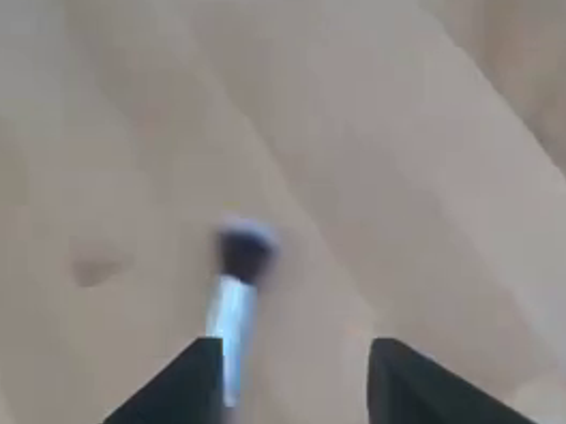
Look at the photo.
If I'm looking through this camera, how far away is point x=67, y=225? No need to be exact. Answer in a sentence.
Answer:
Along the camera's viewing axis, point x=67, y=225 is 30 cm out.
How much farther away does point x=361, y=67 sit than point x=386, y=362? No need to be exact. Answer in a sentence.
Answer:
Behind point x=386, y=362, at a greater camera distance, sits point x=361, y=67, by 22 cm.
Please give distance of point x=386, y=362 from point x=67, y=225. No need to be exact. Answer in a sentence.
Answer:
In the real scene, point x=386, y=362 and point x=67, y=225 are separated by 23 cm, point to point.
